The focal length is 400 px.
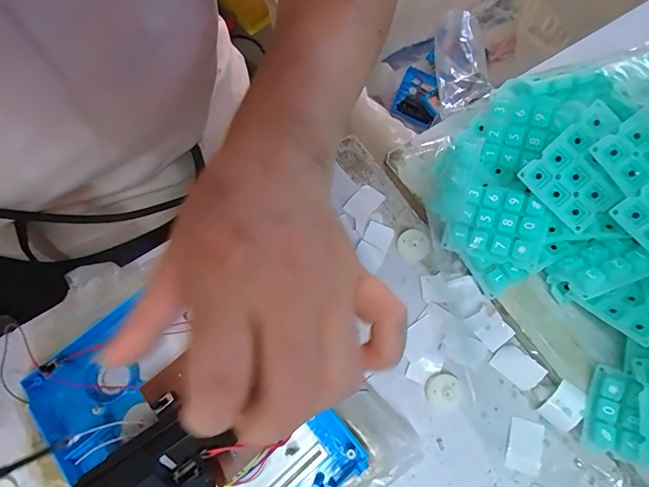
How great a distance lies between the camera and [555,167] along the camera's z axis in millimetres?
236

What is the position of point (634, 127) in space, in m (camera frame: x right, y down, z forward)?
(0.170, -0.064, 0.218)

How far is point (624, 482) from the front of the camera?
23.2 cm

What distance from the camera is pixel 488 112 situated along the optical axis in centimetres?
26.7

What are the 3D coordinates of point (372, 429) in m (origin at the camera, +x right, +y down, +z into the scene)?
(0.028, 0.106, 0.227)

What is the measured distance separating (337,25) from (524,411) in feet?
0.865

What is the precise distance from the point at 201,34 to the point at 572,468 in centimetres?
34.6

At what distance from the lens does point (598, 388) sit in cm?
23.6

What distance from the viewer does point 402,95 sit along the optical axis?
1.136 meters

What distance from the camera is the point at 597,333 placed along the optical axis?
0.254 m

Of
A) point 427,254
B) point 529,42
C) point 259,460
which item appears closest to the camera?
point 259,460

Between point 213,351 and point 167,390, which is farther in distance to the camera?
point 167,390

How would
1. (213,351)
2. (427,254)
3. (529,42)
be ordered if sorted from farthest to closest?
(529,42) → (427,254) → (213,351)

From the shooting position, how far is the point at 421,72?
111.6 cm

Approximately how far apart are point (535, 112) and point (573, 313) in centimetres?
13.3

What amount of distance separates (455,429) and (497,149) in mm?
188

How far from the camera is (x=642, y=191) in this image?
0.215 m

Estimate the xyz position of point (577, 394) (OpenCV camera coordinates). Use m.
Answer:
(0.156, 0.093, 0.244)

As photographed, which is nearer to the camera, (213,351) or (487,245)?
(213,351)

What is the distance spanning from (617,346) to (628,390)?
29 millimetres

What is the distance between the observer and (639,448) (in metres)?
0.218

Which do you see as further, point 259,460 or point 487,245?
point 487,245

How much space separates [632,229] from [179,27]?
10.83 inches
